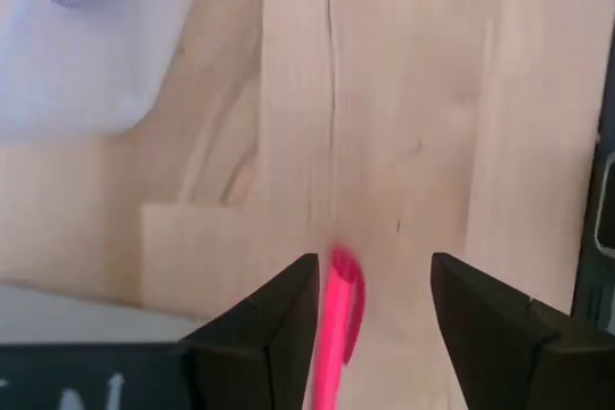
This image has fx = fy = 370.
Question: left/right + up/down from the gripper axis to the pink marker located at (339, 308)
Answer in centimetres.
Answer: It's 1.2cm to the left and 4.0cm down.

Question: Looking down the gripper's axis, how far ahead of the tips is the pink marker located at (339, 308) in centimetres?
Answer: The pink marker located at (339, 308): 3.8cm.

